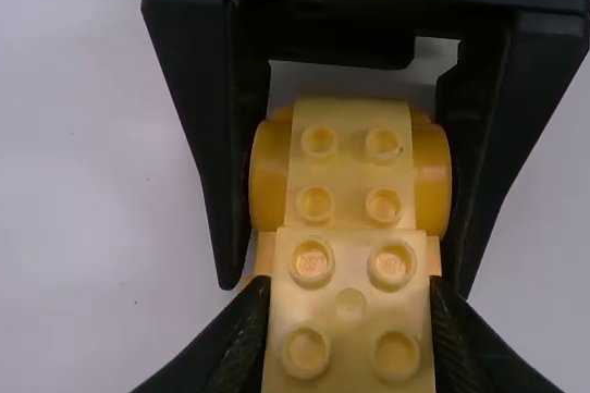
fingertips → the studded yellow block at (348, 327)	12mm
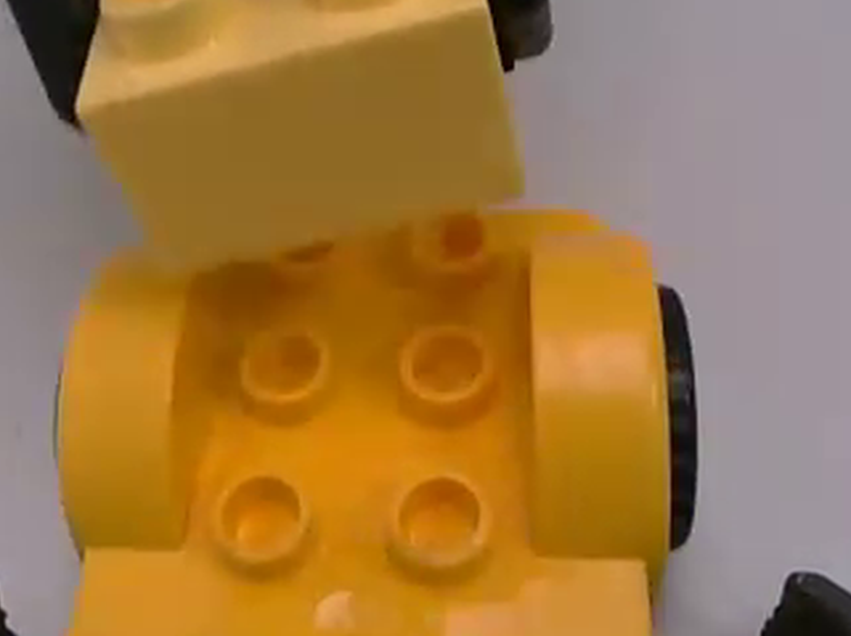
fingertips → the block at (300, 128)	47mm
